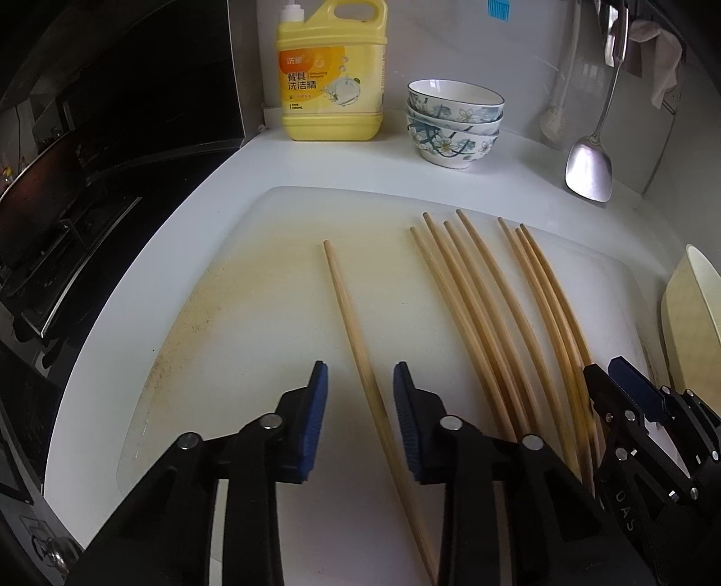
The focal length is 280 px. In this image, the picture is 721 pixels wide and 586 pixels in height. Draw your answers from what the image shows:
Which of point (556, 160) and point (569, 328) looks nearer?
point (569, 328)

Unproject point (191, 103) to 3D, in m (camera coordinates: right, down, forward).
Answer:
(-0.267, -0.314, 0.290)

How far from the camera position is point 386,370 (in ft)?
0.444

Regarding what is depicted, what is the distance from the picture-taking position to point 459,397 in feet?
0.414

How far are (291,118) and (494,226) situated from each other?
0.297 meters

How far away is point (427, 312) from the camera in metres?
0.156

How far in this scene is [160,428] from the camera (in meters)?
0.109

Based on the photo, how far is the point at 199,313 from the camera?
154 millimetres

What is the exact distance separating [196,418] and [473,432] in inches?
5.06

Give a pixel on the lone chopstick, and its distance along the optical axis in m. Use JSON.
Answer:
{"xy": [356, 334], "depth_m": 0.146}

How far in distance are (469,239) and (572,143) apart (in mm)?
364

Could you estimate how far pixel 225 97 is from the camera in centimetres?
28.9

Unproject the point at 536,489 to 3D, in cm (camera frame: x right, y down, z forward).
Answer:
(4.3, 4.6, 4.5)

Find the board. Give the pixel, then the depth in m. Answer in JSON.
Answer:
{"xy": [253, 280], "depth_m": 0.170}

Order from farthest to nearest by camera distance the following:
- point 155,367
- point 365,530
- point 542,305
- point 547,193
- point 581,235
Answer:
point 547,193 → point 581,235 → point 542,305 → point 155,367 → point 365,530

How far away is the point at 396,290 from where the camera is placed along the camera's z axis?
166mm

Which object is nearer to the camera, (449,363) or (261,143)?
(449,363)

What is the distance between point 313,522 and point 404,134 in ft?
1.525

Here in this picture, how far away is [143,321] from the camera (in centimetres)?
16.2
